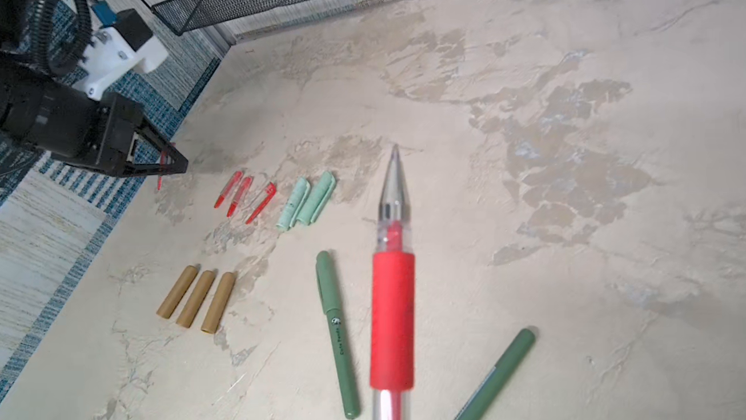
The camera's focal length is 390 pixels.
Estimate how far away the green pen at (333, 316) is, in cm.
31.2
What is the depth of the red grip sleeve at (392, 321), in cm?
9.3
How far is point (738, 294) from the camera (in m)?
0.213
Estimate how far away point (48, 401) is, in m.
0.442
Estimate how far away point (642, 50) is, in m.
0.313
